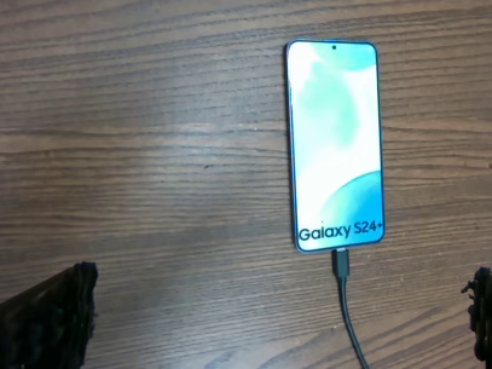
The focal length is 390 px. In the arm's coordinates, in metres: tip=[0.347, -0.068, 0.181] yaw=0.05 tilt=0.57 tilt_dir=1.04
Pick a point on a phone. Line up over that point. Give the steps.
Phone: at (333, 86)
Going straight down, the gripper lands at: (198, 203)
Offset right in the image ≈ 0.097 m
Offset up in the image ≈ 0.085 m
Image right, in the arm's axes = (cos(yaw), sin(yaw)) = (cos(0.05), sin(0.05)) = (0.999, 0.050)
Image up, in the arm's axes = (-sin(yaw), cos(yaw)) = (-0.050, 0.999)
Move = offset right × image right + offset up × image up = 0.097 × (0.999, 0.050) + 0.085 × (-0.050, 0.999) = (0.093, 0.090) m
New position = tip + move = (0.347, -0.068) + (0.093, 0.090) = (0.440, 0.022) m
Length of the move = √(0.093² + 0.090²) = 0.129 m
Lined up to begin with (within 0.02 m)? 0.129 ≥ 0.02, so no
